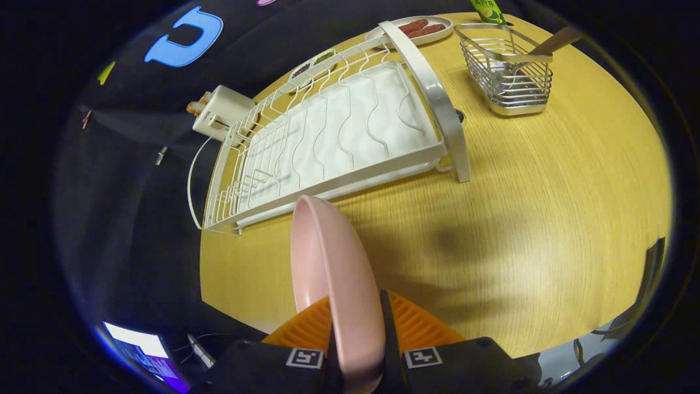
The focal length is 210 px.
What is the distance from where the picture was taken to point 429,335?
0.074 metres

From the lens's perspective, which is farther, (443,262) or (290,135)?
(290,135)

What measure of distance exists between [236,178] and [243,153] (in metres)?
0.074

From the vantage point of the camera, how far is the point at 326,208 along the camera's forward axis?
0.425 ft

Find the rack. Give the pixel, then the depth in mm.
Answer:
(334, 131), 300 mm

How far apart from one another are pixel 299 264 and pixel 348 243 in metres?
0.145

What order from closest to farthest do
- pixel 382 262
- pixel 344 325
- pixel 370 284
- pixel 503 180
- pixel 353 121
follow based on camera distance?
pixel 344 325 < pixel 370 284 < pixel 503 180 < pixel 382 262 < pixel 353 121

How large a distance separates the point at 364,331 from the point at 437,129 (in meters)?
0.219

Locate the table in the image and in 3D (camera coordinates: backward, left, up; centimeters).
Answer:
(529,216), at (-13.8, -15.7, -1.6)

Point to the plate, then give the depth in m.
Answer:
(334,275), 0.090 m

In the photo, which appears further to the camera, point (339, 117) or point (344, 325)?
point (339, 117)

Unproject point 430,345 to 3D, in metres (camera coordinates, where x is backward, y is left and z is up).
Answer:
(-0.066, -0.033, -0.073)

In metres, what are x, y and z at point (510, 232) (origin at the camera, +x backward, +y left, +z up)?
(-0.146, -0.139, -0.033)

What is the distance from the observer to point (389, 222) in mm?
219

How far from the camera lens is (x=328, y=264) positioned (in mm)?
93

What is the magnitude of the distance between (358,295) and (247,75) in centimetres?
83.2

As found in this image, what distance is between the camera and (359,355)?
2.50 inches

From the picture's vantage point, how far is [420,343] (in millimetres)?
68

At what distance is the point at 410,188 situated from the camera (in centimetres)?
21.7

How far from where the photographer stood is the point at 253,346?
0.060 meters
